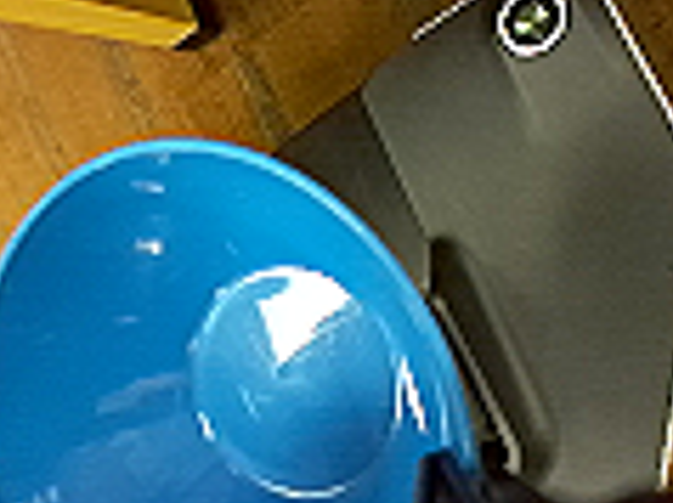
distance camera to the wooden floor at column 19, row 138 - 1318 mm
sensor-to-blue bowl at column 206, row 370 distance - 206 mm
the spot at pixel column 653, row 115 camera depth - 366 mm
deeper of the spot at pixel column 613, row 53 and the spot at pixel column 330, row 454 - the spot at pixel column 613, row 53
